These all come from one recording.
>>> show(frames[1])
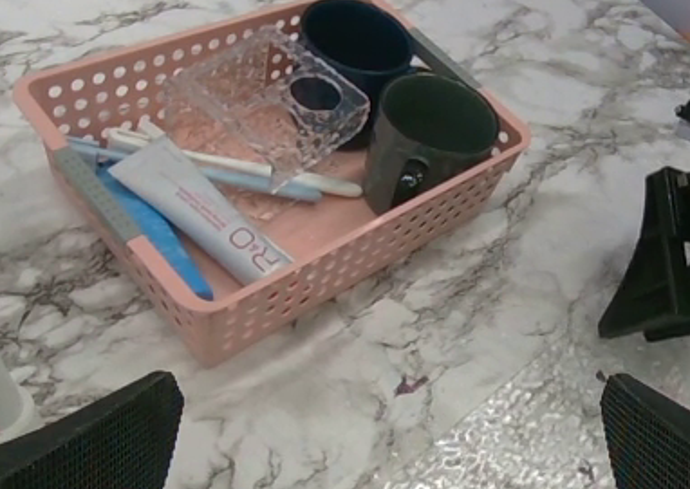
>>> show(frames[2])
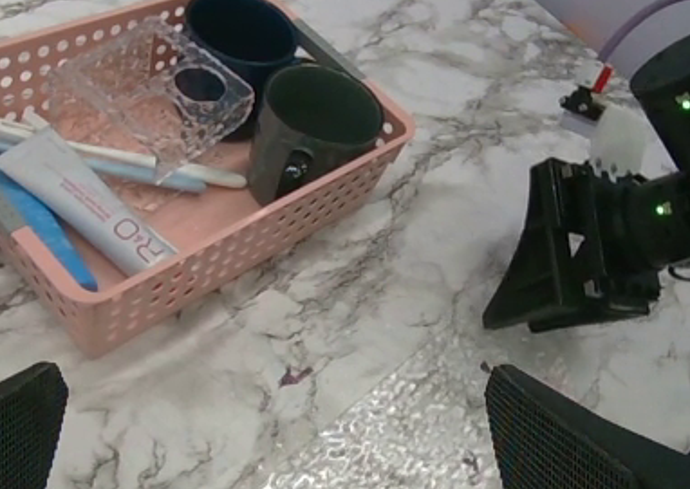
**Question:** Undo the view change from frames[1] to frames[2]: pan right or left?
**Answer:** left

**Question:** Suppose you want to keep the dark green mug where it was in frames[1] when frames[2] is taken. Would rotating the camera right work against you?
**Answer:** yes

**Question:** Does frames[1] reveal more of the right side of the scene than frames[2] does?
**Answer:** no

